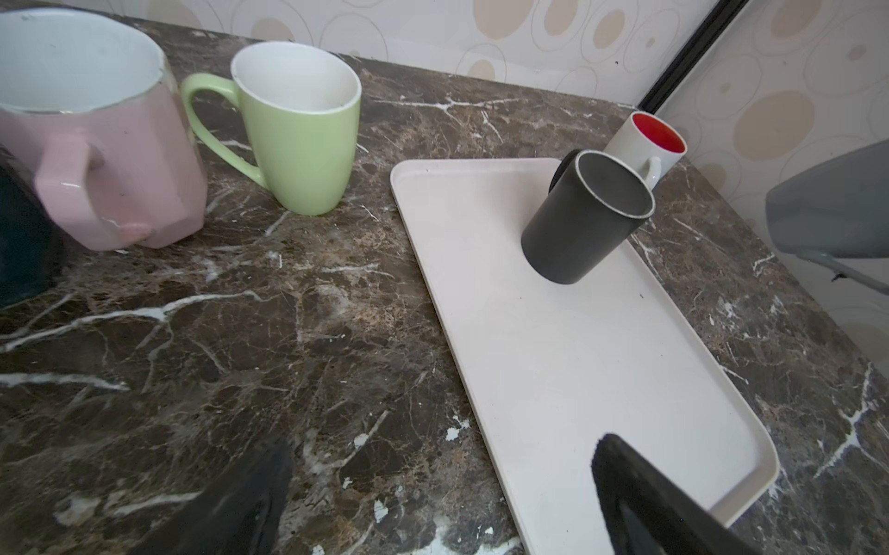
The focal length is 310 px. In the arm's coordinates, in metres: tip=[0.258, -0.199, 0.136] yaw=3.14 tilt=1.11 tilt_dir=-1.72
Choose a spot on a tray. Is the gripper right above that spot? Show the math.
Tray: pixel (585, 359)
Where the gripper would land: (380, 490)
Error right in the image ≈ 0.178 m
Error up in the image ≈ 0.094 m
Image right, in the arm's axes = (cos(yaw), sin(yaw)) = (cos(3.14), sin(3.14)) = (-1.000, 0.002)
Image up, in the arm's axes = (-sin(yaw), cos(yaw)) = (-0.002, -1.000)
Move = error right * image right + error up * image up = 0.178 * (-1.000, 0.002) + 0.094 * (-0.002, -1.000) = (-0.178, -0.094) m
Goal = tip + move = (0.258, -0.199) + (-0.178, -0.094) = (0.080, -0.293) m
Length of the move = sqrt((-0.178)^2 + (-0.094)^2) = 0.201 m
Lined up (within 0.02 m)? 0.201 >= 0.02, so no
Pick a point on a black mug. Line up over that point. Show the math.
Black mug: pixel (597, 205)
Where the gripper would land: (380, 490)
Error right in the image ≈ 0.143 m
Error up in the image ≈ 0.175 m
Image right, in the arm's axes = (cos(yaw), sin(yaw)) = (cos(3.14), sin(3.14)) = (-1.000, 0.002)
Image up, in the arm's axes = (-sin(yaw), cos(yaw)) = (-0.002, -1.000)
Move = error right * image right + error up * image up = 0.143 * (-1.000, 0.002) + 0.175 * (-0.002, -1.000) = (-0.143, -0.175) m
Goal = tip + move = (0.258, -0.199) + (-0.143, -0.175) = (0.115, -0.374) m
Length of the move = sqrt((-0.143)^2 + (-0.175)^2) = 0.226 m
Lined up to begin with (within 0.02 m)? 0.226 >= 0.02, so no
